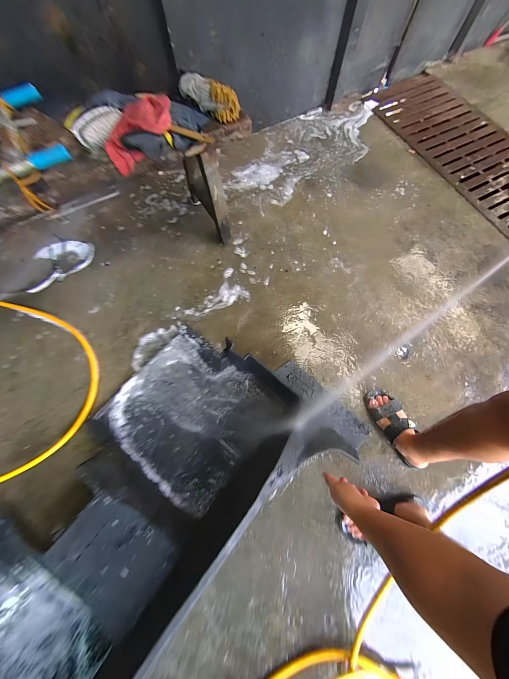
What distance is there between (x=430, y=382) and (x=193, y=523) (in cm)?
96.7

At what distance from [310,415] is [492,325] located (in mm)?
914

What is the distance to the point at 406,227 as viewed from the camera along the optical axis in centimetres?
123.1

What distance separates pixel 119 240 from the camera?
1.19m

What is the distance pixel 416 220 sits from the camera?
1.25m

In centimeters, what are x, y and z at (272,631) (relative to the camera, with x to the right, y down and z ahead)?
(5.3, 84.1, 74.4)

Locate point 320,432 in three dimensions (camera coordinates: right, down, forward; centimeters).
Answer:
(20.9, 29.4, 80.0)

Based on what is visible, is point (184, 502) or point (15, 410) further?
point (15, 410)

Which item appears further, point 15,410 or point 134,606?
point 15,410

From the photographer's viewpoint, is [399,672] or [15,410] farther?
[15,410]

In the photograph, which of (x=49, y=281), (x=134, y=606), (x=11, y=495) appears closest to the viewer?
(x=134, y=606)

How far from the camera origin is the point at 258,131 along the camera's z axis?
139.2cm

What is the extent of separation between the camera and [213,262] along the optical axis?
1125 millimetres

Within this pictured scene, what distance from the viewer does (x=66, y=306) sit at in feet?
3.49

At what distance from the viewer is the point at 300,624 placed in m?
0.74

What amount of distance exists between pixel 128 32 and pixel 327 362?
1.36m

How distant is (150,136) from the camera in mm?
673

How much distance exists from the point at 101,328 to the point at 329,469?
1003 mm

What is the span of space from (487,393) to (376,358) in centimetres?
44.1

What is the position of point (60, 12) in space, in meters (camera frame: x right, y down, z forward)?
(-0.590, -0.998, 0.777)

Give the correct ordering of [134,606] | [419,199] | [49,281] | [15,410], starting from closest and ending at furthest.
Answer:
[134,606]
[15,410]
[49,281]
[419,199]

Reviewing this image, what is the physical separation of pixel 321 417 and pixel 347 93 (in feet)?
6.77

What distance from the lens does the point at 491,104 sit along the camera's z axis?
1.65 metres
